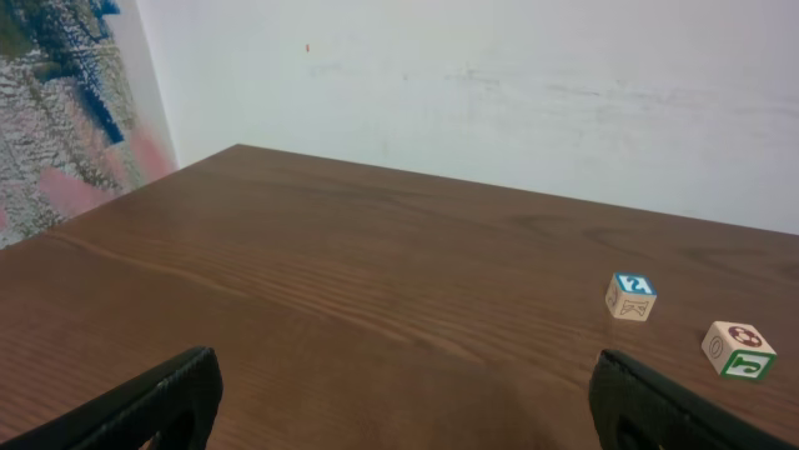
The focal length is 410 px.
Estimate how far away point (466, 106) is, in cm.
60.9
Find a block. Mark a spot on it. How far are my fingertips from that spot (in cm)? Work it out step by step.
Where the fingertips would meet: pixel (398, 369), depth ≈ 9.5 cm
Block: pixel (742, 355), depth ≈ 30.1 cm
Forward = object depth - fingertip depth = 30.1 - 9.5 = 20.6 cm
Right of the fingertips ≈ 25.5 cm
Down from the fingertips ≈ 6.4 cm
Total distance = sqrt(forward^2 + right^2 + down^2) = sqrt(20.6^2 + 25.5^2 + 6.4^2) = 33.4 cm
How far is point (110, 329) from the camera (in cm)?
33.7
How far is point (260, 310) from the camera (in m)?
0.364
